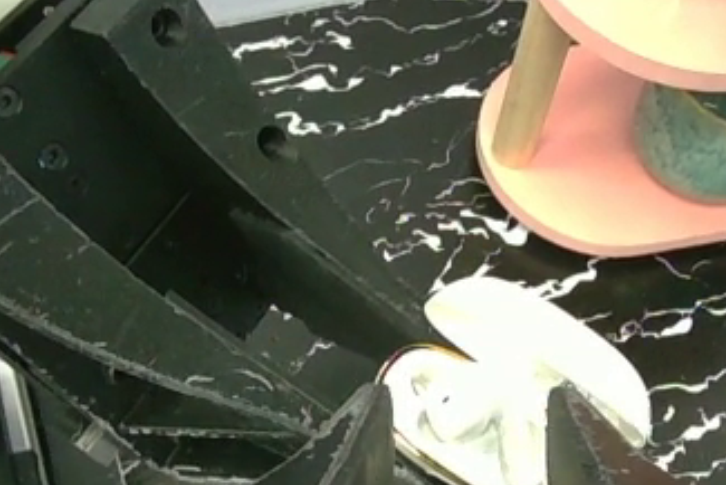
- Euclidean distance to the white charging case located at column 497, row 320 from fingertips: 3.2 cm
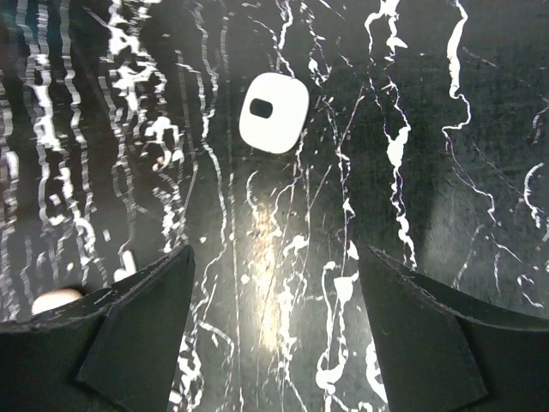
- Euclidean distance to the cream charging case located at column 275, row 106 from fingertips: 12.1 cm
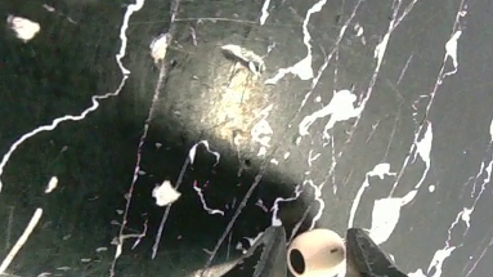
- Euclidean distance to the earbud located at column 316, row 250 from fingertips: 0.6 cm
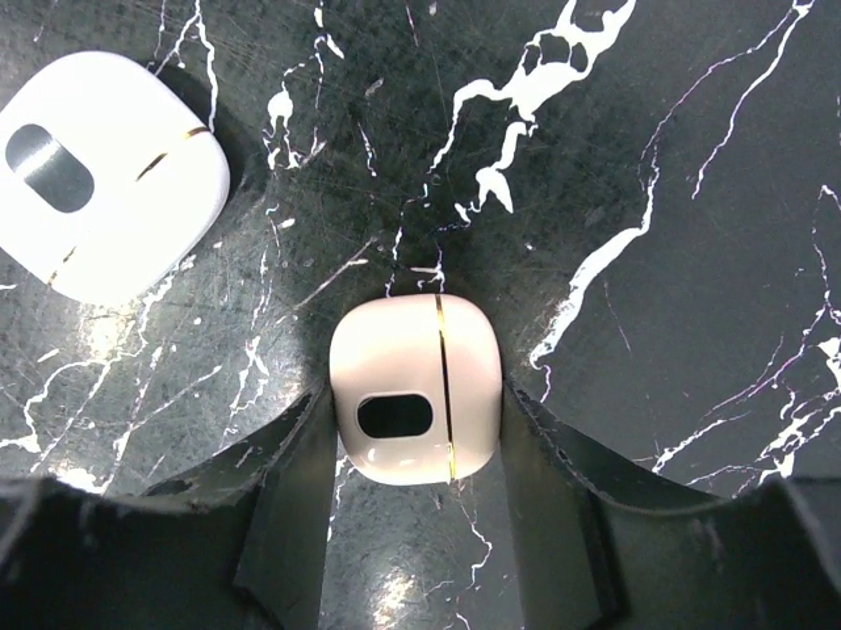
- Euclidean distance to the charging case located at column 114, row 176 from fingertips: 9.1 cm
